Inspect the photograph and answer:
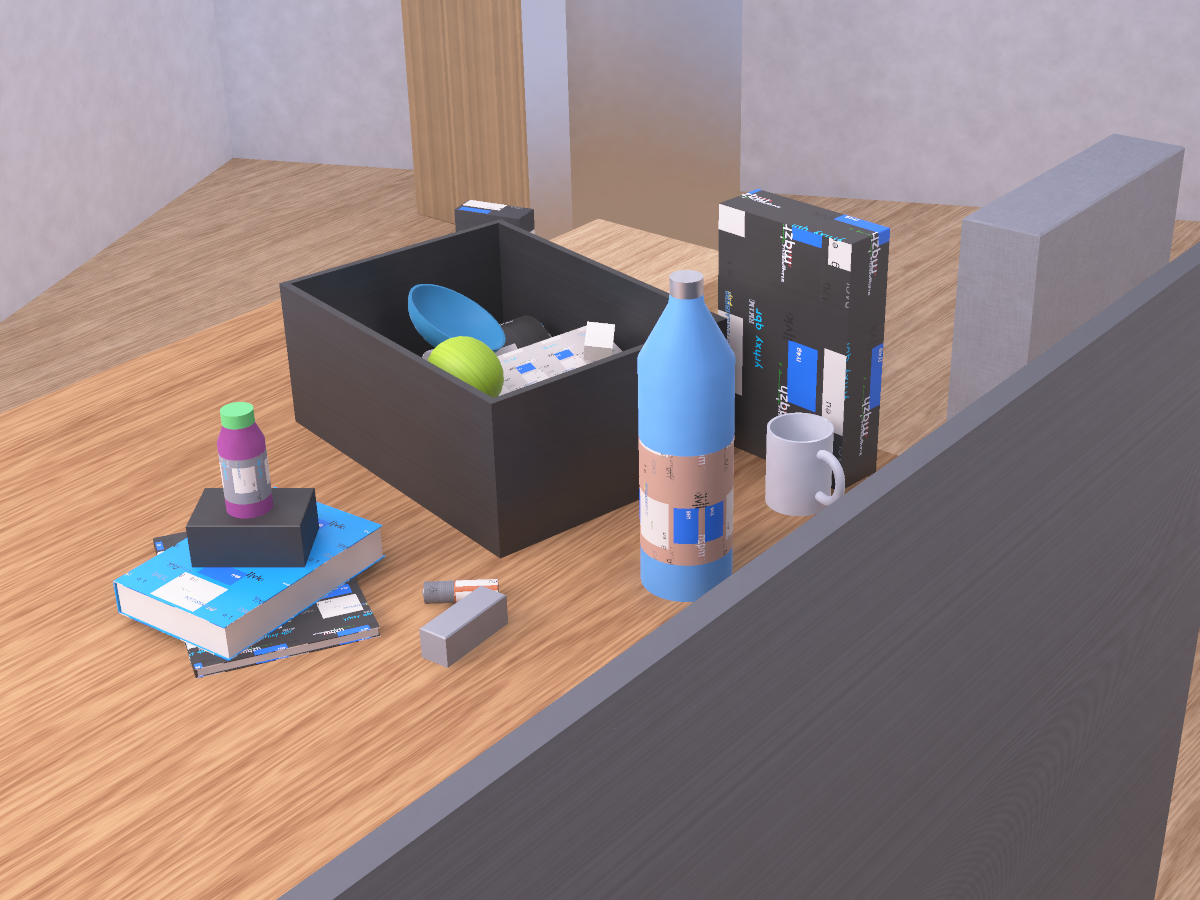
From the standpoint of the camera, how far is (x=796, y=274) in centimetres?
173.9

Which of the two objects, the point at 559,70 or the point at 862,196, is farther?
the point at 862,196

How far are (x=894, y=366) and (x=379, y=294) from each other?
2.420 meters

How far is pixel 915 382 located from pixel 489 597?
2693 millimetres

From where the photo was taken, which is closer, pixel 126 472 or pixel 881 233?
pixel 881 233

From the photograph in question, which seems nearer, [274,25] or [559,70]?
[559,70]

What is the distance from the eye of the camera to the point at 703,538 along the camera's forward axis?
5.221ft

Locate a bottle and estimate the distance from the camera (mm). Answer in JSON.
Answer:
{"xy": [686, 447], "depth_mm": 1545}

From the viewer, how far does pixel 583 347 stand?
6.207ft

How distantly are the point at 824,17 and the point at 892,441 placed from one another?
1.716m

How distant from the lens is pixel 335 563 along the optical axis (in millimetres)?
1627

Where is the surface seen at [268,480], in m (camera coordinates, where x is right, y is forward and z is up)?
(-0.307, 1.599, -0.028)

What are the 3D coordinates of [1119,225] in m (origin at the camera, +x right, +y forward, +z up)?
(1.017, 3.377, 0.440)

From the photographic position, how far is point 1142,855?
1.797 meters

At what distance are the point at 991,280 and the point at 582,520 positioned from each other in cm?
167.6

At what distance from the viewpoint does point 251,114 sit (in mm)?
5664

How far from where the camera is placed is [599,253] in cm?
346.2

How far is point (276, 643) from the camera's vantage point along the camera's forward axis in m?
1.558
